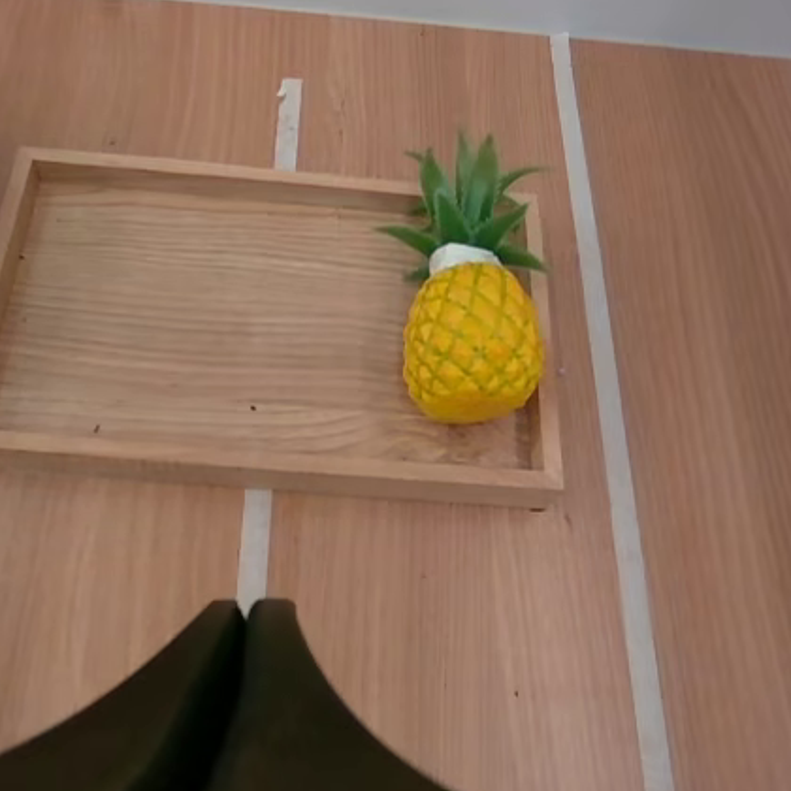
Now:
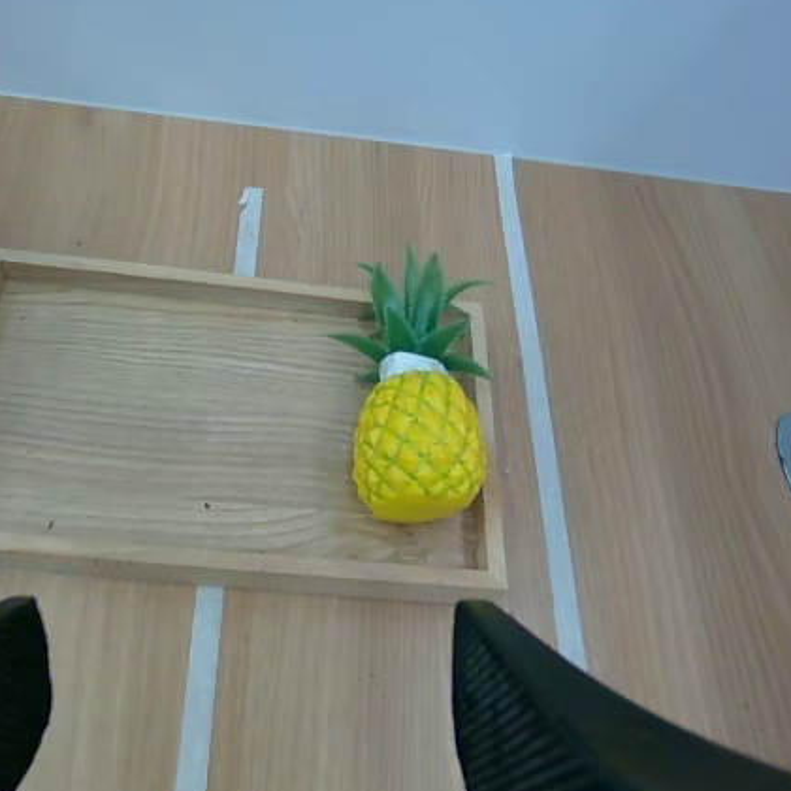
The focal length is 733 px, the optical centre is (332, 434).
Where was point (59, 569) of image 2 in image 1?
[107, 472]
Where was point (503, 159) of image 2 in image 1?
[559, 39]
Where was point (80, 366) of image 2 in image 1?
[119, 268]
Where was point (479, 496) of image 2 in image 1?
[535, 394]
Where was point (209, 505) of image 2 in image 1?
[256, 408]
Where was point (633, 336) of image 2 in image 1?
[699, 227]
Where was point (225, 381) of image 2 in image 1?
[267, 281]
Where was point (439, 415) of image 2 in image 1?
[495, 307]
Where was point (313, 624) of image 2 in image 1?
[363, 526]
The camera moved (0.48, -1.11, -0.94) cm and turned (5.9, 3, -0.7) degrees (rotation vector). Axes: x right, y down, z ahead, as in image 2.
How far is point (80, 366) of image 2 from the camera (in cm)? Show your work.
In image 1: (119, 268)
Lens distortion: small
With the camera's turn undone = (119, 268) rotated by (-5.9, -3, 0.7) degrees = (83, 341)
Shift in y = 341 - 366 = -25 px
Pixels from centre = 341 - 434 = -93 px
Depth = (focal length · move down - pixels from centre · move ahead) / shift = (733 · (-1.11) - (-93) · (-0.94)) / (-25) = (-813.63 - 87.42) / (-25) = -901.05 / (-25) = 36.0 cm
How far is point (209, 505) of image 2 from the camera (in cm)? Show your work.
In image 1: (256, 408)
Lens distortion: small
With the camera's turn undone = (256, 408) rotated by (-5.9, -3, 0.7) degrees = (217, 482)
Shift in y = 482 - 505 = -23 px
Pixels from centre = 482 - 434 = 48 px
Depth = (focal length · move down - pixels from centre · move ahead) / shift = (733 · (-1.11) - 48 · (-0.94)) / (-23) = (-813.63 - (-45.12)) / (-23) = -768.51 / (-23) = 33.4 cm
